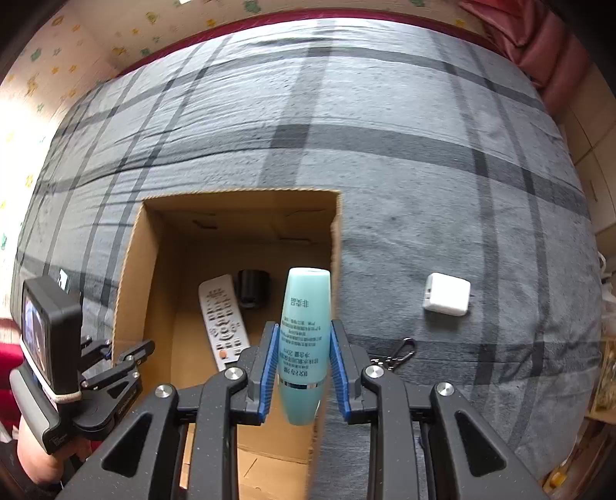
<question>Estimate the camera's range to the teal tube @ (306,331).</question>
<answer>approx. 10.2 cm</answer>
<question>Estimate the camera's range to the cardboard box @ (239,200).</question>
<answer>approx. 20.1 cm</answer>
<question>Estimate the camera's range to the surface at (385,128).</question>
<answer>approx. 30.8 cm</answer>
